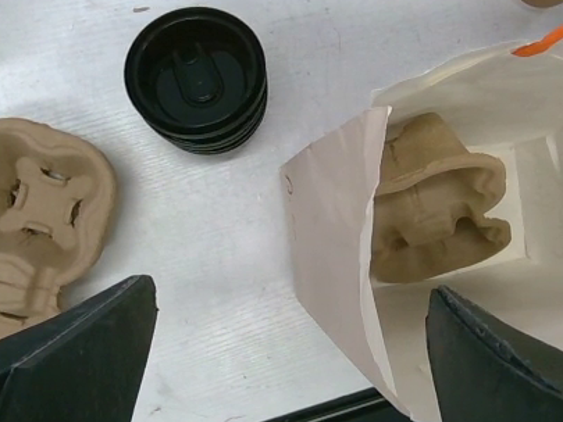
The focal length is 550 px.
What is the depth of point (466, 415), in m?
0.109
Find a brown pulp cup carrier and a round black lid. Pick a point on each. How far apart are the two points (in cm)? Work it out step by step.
Brown pulp cup carrier: pixel (27, 199), depth ≈ 39.8 cm
Round black lid: pixel (193, 67), depth ≈ 36.5 cm
Offset across the image ≈ 15.6 cm
Depth offset = 39.8 − 36.5 = 3.3 cm
Distance = √(offset across the image² + depth offset²) = √(15.6² + 3.3²) = 15.9 cm
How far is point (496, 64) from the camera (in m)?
0.208
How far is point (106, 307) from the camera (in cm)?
11.6
